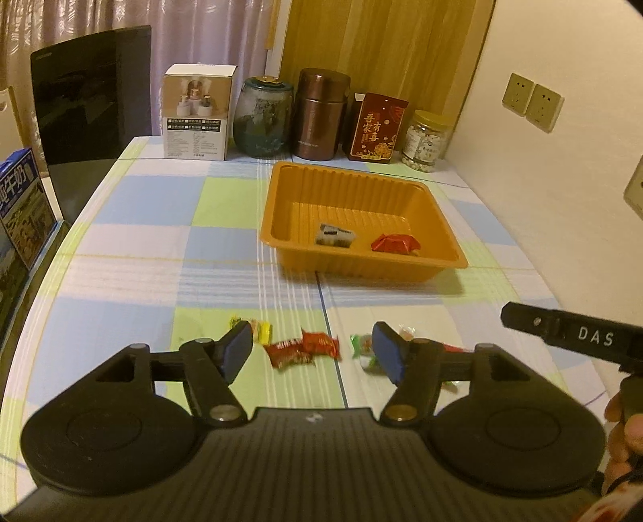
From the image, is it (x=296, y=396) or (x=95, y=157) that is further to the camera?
(x=95, y=157)

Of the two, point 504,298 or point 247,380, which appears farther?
point 504,298

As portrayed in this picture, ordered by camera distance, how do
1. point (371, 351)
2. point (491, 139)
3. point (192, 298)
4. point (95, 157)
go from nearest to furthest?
point (371, 351) < point (192, 298) < point (491, 139) < point (95, 157)

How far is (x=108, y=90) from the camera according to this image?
0.555 m

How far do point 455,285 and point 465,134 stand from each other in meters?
0.517

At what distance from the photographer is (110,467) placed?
3.5 centimetres

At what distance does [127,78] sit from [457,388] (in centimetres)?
95.6

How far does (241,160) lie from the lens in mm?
594

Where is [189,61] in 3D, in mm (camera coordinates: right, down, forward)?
(-617, -958, 1171)

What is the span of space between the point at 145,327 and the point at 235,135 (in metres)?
0.451

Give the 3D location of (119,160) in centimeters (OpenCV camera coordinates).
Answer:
(-41.7, -20.3, 52.4)

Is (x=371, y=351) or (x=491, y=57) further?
(x=491, y=57)

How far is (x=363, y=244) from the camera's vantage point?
461 mm

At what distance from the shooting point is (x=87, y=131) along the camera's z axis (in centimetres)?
61.1

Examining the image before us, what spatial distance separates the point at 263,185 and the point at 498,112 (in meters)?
0.593

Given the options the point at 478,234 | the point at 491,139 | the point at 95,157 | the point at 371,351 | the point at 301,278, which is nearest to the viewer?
the point at 371,351

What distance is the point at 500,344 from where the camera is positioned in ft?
1.165

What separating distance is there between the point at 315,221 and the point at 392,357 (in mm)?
390

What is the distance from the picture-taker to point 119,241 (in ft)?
1.211

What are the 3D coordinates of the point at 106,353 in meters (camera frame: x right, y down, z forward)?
(-0.223, 0.106, 0.254)

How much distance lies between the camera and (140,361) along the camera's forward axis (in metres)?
0.077

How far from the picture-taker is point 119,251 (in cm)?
35.7

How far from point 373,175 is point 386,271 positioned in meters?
0.193
